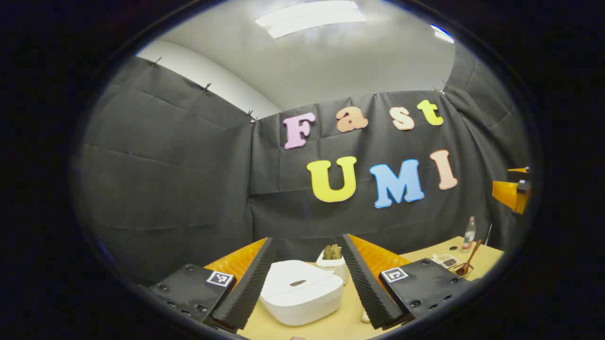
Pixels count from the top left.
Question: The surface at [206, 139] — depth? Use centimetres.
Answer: 92.9

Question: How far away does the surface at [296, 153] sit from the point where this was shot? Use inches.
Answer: 46.9

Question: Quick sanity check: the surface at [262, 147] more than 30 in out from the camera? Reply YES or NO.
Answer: YES

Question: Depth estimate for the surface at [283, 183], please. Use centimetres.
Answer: 114.5

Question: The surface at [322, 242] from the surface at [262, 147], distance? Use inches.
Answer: 40.9

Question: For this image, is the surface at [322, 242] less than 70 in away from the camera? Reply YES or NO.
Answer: YES

